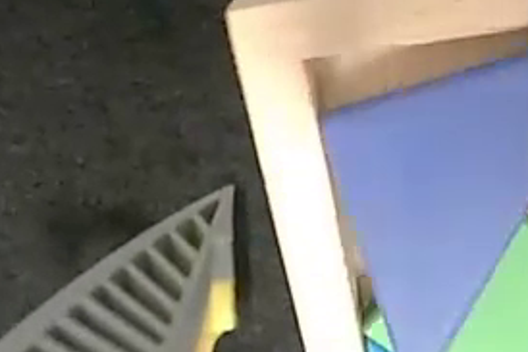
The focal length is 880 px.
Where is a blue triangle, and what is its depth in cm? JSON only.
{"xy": [446, 160], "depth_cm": 12.1}
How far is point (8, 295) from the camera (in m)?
0.159
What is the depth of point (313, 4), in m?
0.120
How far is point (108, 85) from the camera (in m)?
0.139
